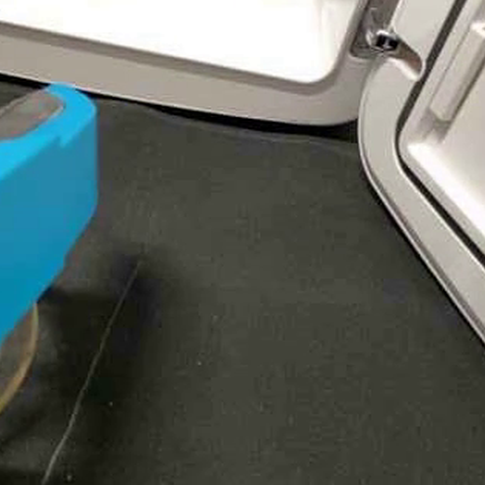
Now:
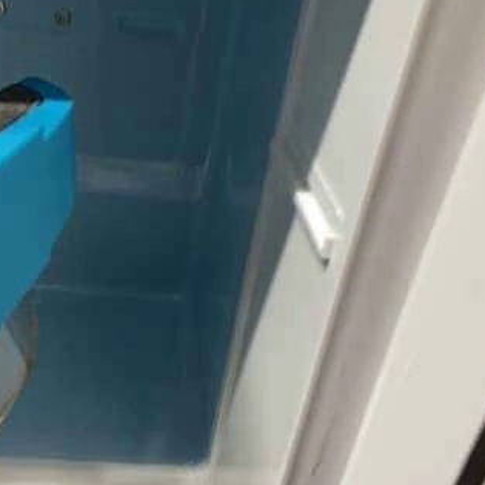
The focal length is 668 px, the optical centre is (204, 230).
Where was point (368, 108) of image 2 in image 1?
out of view
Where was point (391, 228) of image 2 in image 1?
out of view
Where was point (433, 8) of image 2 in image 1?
out of view
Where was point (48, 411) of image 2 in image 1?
out of view
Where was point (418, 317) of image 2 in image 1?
out of view
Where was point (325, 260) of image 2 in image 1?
out of view
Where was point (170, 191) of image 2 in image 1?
out of view
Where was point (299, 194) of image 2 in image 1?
out of view
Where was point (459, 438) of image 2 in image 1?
out of view
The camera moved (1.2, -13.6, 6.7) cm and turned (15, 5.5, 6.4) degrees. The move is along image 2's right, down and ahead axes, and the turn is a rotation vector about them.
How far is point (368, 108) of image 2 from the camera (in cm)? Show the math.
Match in image 1: out of view, so can't triangulate
Depth ≈ 14.9 cm
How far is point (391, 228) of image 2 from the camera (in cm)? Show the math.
Match in image 1: out of view, so can't triangulate
Depth ≈ 14.9 cm
